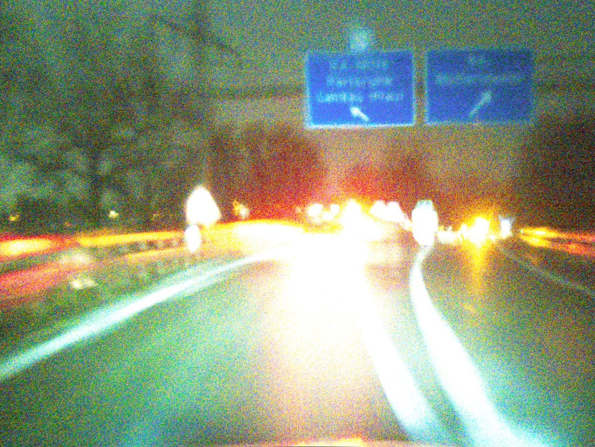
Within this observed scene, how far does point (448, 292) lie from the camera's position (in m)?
13.4

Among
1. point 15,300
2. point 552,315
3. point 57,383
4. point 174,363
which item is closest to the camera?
point 57,383

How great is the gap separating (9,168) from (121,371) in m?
14.6

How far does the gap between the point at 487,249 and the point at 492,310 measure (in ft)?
47.4

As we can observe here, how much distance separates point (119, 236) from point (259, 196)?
41.3ft

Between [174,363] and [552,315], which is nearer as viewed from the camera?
[174,363]

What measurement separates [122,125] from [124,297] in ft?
42.5

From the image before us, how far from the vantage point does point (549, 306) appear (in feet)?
38.3

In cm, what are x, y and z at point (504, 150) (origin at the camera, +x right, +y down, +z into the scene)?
(854, -286, 2459)

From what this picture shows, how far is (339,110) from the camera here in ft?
80.9

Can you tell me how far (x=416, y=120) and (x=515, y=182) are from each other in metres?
4.78

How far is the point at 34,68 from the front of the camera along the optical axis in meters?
18.4

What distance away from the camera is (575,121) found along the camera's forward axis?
23808 mm

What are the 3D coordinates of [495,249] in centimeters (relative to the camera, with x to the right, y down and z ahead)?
(821, 102, 2467)

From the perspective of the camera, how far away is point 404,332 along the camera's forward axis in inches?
335

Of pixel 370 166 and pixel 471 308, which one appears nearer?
pixel 471 308

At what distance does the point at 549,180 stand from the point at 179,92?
50.8 feet

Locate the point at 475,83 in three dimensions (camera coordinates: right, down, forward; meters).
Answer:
(7.30, -5.47, 24.43)

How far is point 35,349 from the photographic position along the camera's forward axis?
7050 millimetres

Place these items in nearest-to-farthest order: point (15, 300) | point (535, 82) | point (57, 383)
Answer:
1. point (57, 383)
2. point (15, 300)
3. point (535, 82)

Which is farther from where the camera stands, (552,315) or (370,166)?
(370,166)

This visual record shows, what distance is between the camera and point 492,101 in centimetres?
2446

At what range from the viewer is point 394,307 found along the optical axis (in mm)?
10858
